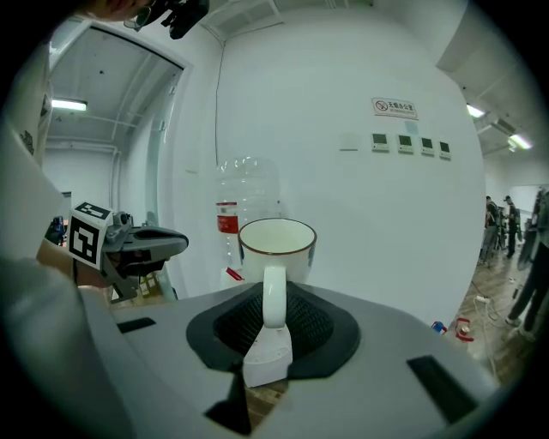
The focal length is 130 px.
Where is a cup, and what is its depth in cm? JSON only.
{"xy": [276, 244], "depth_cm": 13.3}
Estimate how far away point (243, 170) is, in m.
0.370
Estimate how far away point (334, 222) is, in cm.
55.9
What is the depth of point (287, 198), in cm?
62.8
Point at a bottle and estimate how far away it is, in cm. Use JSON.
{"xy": [238, 210], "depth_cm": 38.1}
